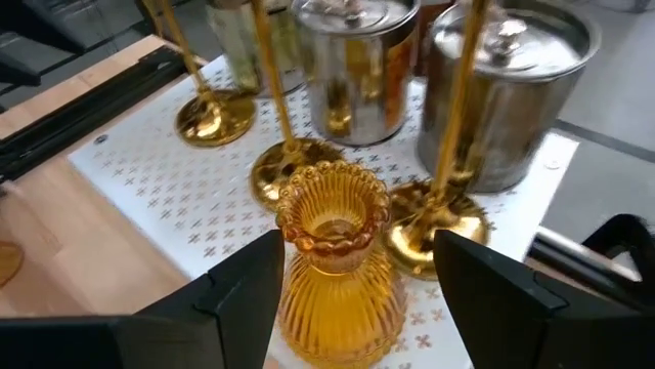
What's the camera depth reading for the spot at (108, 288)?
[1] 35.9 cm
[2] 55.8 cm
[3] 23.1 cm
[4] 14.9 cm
[1] 35.9 cm
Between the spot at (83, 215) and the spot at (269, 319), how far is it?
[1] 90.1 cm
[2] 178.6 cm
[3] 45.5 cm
[3] 45.5 cm
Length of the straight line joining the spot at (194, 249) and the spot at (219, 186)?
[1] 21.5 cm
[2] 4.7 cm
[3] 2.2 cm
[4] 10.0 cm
[2] 4.7 cm
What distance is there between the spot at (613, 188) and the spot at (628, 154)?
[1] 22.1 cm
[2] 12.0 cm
[1] 22.1 cm
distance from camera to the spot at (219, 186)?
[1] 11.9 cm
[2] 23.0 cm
[2] 23.0 cm
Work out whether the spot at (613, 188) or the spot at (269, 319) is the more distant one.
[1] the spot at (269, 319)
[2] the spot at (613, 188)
[2] the spot at (613, 188)
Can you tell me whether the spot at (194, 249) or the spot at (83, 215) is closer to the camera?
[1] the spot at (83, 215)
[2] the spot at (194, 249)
[2] the spot at (194, 249)
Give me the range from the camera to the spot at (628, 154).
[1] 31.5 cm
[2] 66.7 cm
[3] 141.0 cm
[3] 141.0 cm
